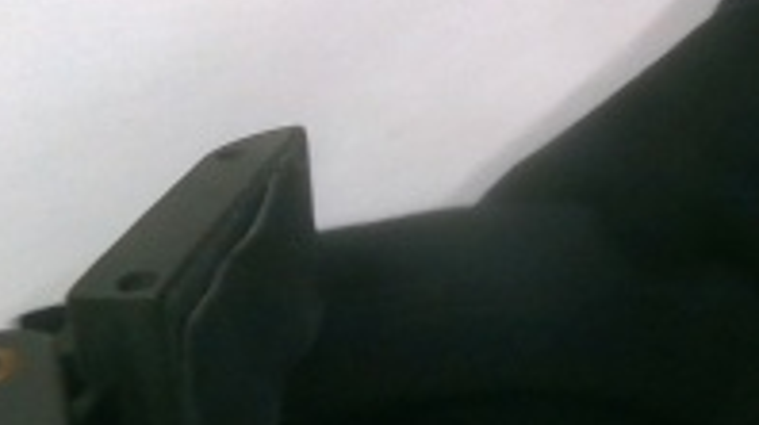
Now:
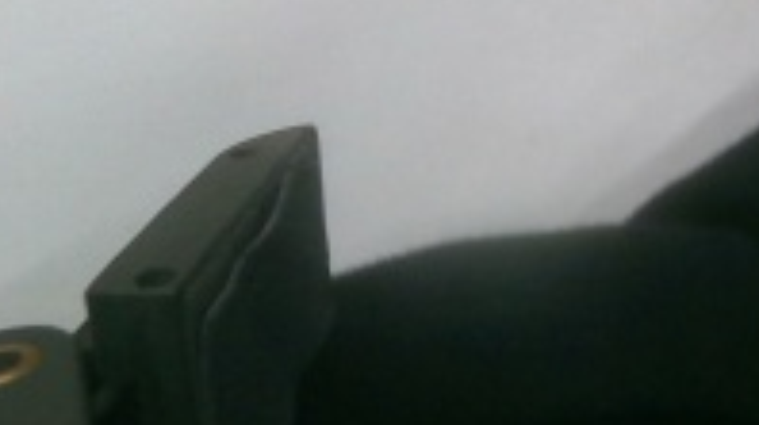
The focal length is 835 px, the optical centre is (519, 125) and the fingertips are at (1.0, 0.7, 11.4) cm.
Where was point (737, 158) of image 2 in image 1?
[600, 133]
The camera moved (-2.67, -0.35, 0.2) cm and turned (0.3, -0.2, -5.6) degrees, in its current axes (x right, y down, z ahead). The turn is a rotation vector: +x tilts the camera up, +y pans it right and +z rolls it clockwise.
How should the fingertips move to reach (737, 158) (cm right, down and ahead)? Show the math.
Same point in image 1: (600, 133)
Lens distortion: small
With the camera's turn undone = (600, 133) rotated by (-0.3, 0.2, 5.6) degrees = (602, 145)
Shift in x = 602 - 737 = -135 px
Pixels from centre = 602 - 519 = 83 px
Depth = (focal length · move right - pixels from centre · move ahead) / shift = (835 · (-2.67) - 83 · 0.2) / (-135) = (-2229.45 - 16.6) / (-135) = -2246.05 / (-135) = 16.6 cm
Right of the camera = (x - centre x) · depth / focal length = (737 - 519) · 16.6 / 835 = 4.3 cm
Down from the camera = (y - centre y) · depth / focal length = (158 - 125) · 16.6 / 835 = 0.7 cm
From the fingertips = (right, down, depth) - fingertips = (4.3, 0.7, 16.6) - (1.0, 0.7, 11.4) = (3.3, 0.0, 5.2) cm
Between the fingers? no
